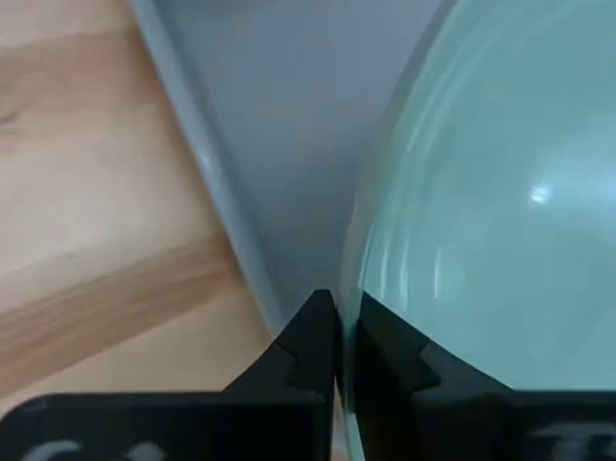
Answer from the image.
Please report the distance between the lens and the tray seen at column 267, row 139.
Approximately 21.4 centimetres.
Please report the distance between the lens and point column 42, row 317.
Approximately 17.0 centimetres.
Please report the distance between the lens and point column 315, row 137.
Approximately 22.4 centimetres.
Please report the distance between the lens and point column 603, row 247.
Approximately 14.4 centimetres.
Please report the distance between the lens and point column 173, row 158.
Approximately 19.7 centimetres.
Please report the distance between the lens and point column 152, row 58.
Approximately 19.1 centimetres.
